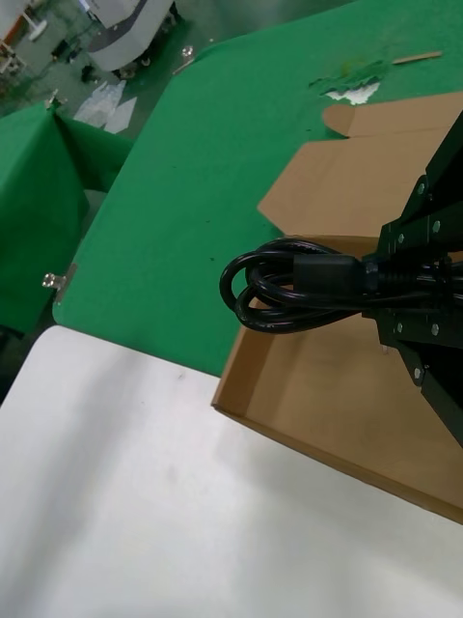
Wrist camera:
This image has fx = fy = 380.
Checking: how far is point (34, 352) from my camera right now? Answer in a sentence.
The depth is 60.2 cm.
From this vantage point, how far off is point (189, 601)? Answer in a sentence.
Point (189, 601) sits about 32.5 cm away.
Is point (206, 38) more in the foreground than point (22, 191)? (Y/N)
N
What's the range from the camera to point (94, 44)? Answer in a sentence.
I'd estimate 259.2 cm.
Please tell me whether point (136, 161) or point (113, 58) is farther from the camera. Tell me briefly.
Point (113, 58), by depth.
